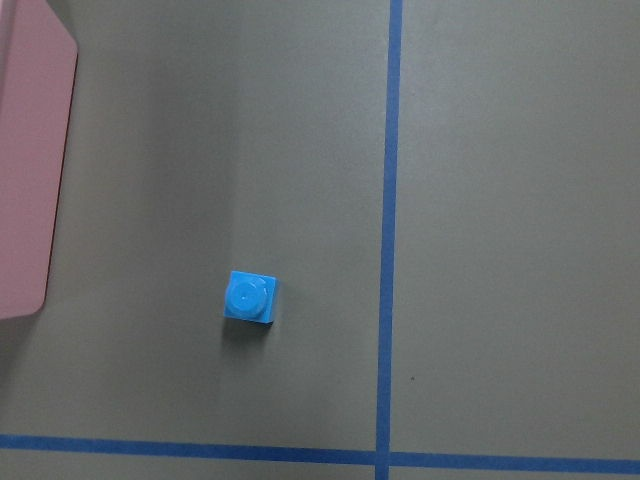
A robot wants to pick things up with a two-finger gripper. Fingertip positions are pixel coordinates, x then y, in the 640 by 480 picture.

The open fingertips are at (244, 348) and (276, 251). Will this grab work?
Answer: Yes

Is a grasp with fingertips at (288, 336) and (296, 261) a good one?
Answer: No

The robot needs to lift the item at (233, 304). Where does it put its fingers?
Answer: [[216, 291], [290, 302]]

